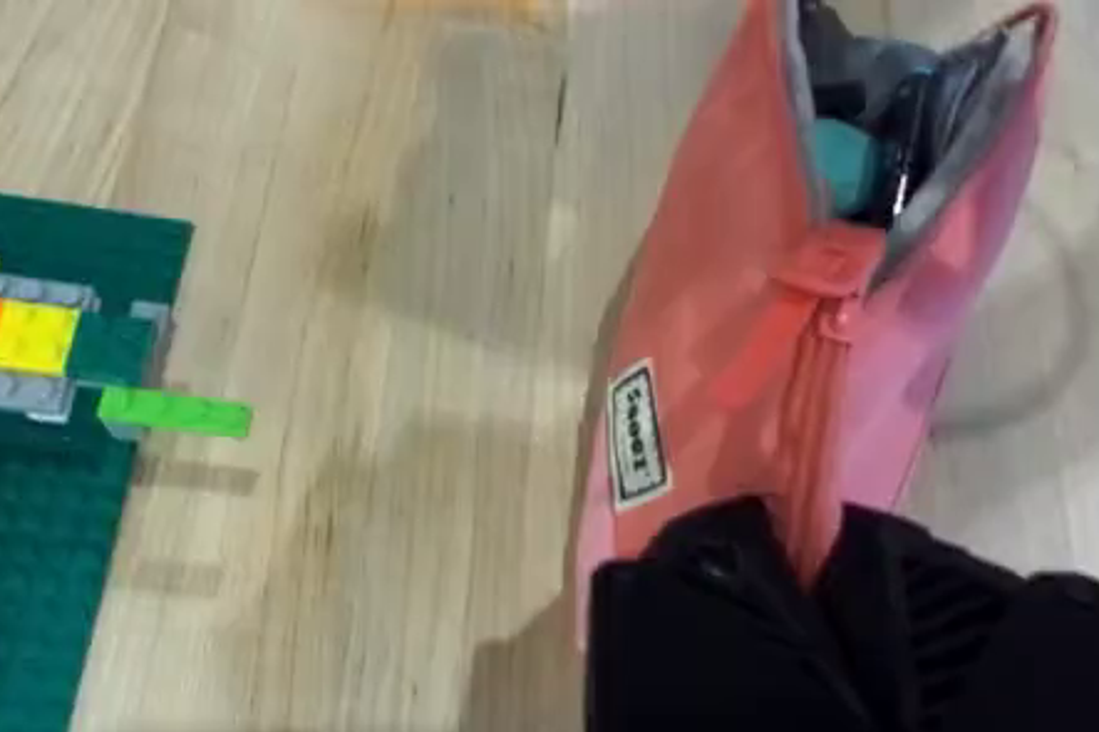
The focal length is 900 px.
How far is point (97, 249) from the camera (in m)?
0.27
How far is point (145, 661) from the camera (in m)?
0.23
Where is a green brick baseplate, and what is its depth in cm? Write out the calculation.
Position in the image: (135, 408)
Edge pixels: (100, 404), (250, 420)
Size in the image = √((250 - 100)² + (420 - 404)²) = 151 px
Actual size ≈ 3.2 cm
Distance = focal length × actual size / size in the image = 900 × 3.2 / 151 = 19.1 cm
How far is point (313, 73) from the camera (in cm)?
31.1
